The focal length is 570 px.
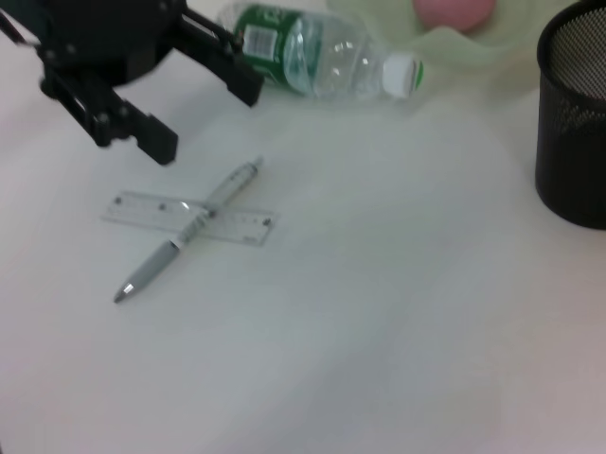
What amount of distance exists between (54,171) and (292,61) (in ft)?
0.777

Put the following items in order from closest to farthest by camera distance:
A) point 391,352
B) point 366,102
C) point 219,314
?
1. point 391,352
2. point 219,314
3. point 366,102

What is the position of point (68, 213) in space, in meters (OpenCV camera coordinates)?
(-0.195, -0.012, 0.468)

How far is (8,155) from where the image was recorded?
540mm

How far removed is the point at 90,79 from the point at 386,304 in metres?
0.208

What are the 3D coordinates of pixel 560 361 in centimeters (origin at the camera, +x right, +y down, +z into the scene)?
(12.8, 6.9, 29.7)

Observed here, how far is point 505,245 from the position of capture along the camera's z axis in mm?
342

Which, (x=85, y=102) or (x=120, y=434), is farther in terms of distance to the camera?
(x=120, y=434)

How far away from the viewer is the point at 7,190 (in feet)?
1.670

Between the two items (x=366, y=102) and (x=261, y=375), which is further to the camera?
(x=366, y=102)

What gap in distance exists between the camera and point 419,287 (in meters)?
0.342

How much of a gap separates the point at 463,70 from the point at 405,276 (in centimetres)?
18.1

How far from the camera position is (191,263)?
401 millimetres

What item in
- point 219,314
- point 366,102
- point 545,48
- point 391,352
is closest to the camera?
point 545,48

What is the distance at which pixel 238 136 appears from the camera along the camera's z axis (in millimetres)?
465

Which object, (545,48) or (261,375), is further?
(261,375)

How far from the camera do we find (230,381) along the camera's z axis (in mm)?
341

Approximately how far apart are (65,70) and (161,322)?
16.6 centimetres

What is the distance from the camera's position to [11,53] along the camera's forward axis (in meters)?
0.654

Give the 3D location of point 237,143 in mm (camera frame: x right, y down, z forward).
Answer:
(-58, -68, 461)

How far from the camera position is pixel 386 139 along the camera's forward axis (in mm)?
417

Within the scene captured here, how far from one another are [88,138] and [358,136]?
0.830 feet

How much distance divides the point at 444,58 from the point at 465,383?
24.3cm
